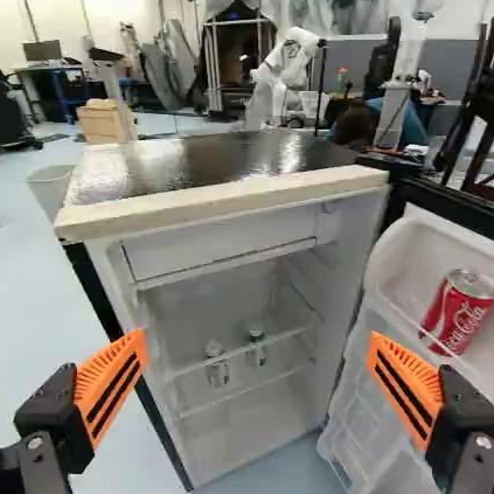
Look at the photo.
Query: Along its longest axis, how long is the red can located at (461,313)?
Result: 10.9 cm
